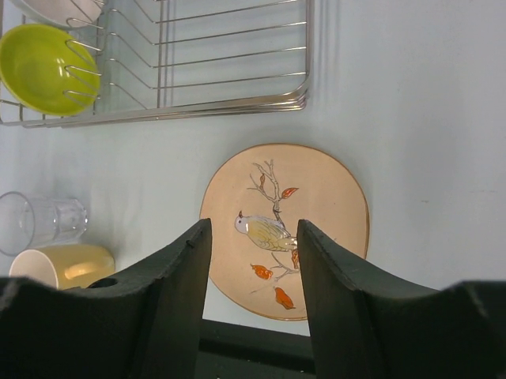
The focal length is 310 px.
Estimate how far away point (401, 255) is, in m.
0.34
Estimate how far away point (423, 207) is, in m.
0.33
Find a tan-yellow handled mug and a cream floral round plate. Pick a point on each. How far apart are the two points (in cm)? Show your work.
Tan-yellow handled mug: at (66, 266), depth ≈ 36.5 cm
Cream floral round plate: at (273, 185), depth ≈ 37.3 cm
Difference across the image ≈ 26.5 cm
Depth difference = 37.3 - 36.5 = 0.8 cm
Straight-line distance = sqrt(difference across the image^2 + depth difference^2) = sqrt(26.5^2 + 0.8^2) = 26.5 cm
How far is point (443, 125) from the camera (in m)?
0.33
